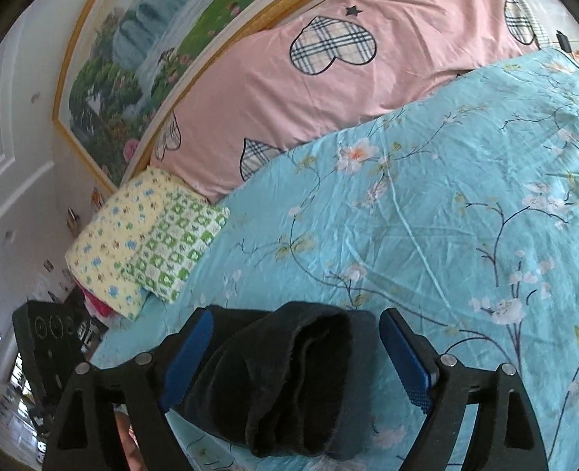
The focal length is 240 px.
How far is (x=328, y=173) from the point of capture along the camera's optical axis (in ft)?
1.62

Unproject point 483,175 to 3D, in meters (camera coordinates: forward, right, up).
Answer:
(0.198, 0.219, 0.070)

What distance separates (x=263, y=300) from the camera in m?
0.35

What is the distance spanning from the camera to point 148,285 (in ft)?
2.00

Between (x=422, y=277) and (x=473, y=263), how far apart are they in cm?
5.0

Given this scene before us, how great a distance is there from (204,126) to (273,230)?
16.64 inches

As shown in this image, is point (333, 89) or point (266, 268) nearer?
point (266, 268)

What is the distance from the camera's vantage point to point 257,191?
65.4 centimetres

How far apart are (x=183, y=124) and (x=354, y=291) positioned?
0.71 meters

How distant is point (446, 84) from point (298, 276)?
0.53 metres

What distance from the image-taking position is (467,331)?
0.12 meters

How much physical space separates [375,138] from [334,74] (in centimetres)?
19.8

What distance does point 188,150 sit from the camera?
2.306 feet

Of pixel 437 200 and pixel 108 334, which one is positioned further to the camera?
pixel 108 334

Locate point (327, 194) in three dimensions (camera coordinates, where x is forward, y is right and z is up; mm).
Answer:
(444, 72, 78)

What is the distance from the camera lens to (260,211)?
0.59 m

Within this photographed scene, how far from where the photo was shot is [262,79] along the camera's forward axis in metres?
0.51

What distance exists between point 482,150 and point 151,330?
0.80 m

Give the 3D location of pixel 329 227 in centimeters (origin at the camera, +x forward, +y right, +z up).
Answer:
(37.0, 6.2, 1.3)

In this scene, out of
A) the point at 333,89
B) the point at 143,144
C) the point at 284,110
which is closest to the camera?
the point at 333,89

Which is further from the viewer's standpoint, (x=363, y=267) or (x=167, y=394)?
(x=363, y=267)

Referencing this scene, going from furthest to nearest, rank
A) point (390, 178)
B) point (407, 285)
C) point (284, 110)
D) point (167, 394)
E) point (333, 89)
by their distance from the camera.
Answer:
point (284, 110) → point (333, 89) → point (390, 178) → point (407, 285) → point (167, 394)

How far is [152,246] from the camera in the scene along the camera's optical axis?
645 millimetres
